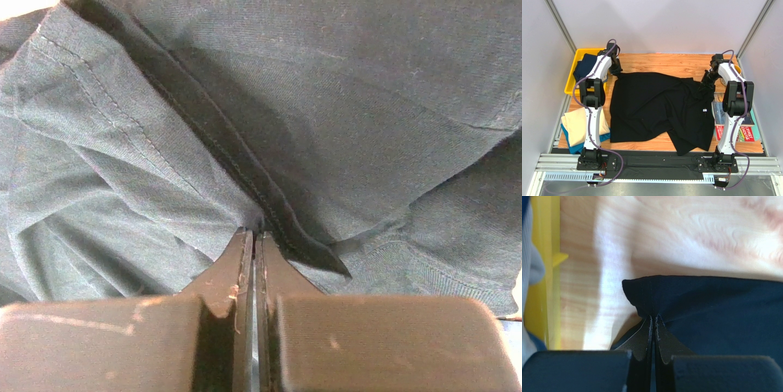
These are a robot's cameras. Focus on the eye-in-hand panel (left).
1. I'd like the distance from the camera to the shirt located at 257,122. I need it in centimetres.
The camera is 14.4 cm from the shirt located at 257,122.
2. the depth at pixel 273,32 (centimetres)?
Approximately 12.0 cm.
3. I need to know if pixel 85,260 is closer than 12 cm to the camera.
No.
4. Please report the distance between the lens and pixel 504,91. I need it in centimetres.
Estimated at 10.3 cm.
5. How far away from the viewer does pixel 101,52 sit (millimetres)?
Somewhere near 136 mm.
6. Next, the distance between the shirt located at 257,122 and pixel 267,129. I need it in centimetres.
Around 0.5 cm, point to point.
